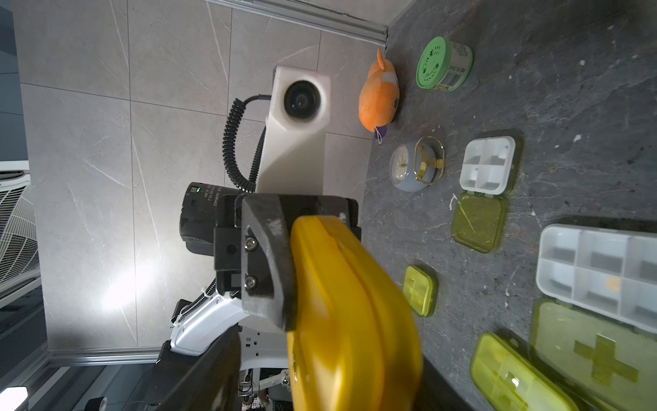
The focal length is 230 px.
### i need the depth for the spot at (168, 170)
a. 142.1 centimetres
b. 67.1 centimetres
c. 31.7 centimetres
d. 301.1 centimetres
b.

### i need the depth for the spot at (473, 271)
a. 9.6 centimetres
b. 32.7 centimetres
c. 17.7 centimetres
b.

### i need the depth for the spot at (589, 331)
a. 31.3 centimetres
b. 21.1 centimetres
b.

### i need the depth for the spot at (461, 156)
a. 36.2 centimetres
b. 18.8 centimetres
a.

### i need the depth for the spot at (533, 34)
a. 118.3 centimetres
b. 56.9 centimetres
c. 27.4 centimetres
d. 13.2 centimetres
c.

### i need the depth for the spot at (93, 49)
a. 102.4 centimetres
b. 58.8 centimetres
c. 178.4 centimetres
b.

